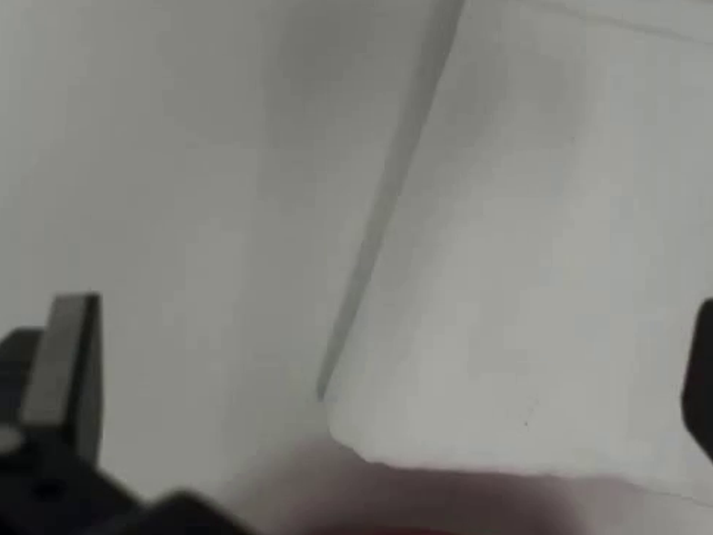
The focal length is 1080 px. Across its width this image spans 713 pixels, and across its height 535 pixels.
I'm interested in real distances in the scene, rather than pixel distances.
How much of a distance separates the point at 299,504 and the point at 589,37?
0.555 ft

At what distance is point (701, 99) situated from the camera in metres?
0.337

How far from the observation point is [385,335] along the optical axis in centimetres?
33.7

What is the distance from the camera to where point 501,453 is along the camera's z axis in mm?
355

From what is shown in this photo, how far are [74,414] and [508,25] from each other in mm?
228

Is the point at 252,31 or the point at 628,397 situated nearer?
the point at 252,31

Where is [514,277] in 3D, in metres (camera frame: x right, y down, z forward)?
(0.047, 0.003, 0.340)

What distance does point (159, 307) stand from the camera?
321 millimetres

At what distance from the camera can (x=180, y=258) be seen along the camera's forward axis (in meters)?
0.318

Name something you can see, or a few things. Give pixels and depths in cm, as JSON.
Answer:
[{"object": "towel", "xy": [613, 223], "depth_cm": 34.2}]

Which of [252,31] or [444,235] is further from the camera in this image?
[444,235]

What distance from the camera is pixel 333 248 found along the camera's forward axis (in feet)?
1.077

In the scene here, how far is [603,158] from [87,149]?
6.01 inches

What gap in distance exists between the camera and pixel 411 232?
33.0cm

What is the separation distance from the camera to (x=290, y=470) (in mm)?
349

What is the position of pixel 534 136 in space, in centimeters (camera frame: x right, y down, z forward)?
(5.1, -3.9, 32.9)

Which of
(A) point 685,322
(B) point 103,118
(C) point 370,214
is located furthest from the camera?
(A) point 685,322

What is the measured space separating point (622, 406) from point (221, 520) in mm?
280
